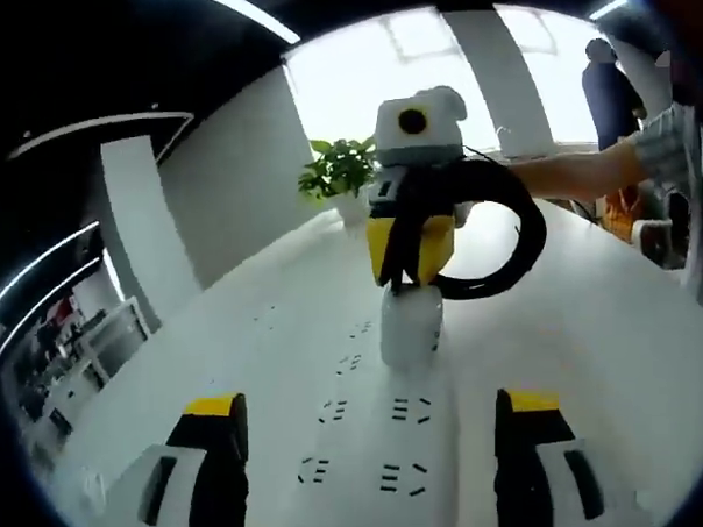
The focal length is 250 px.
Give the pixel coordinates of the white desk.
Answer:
[587, 337]

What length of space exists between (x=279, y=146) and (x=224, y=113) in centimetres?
97.4

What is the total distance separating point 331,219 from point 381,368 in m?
1.237

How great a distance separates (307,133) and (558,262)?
2.453 m

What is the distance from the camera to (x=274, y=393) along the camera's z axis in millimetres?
205

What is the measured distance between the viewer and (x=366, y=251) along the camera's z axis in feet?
1.735

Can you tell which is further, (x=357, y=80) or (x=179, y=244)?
(x=179, y=244)

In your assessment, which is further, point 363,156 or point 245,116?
point 245,116

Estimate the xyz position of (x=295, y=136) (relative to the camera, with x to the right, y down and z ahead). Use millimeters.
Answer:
(-580, -1285, 2212)

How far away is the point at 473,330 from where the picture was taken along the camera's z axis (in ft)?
0.632

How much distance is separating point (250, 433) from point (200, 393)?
128mm

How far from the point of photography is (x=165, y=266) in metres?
2.012

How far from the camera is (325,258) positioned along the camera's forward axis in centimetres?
59.0

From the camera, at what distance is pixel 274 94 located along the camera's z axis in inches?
81.65

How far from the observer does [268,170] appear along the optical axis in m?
2.402

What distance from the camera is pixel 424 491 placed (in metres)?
0.071

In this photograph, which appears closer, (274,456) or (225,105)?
(274,456)

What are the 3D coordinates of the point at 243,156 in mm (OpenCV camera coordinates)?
(-1215, -1216, 2401)
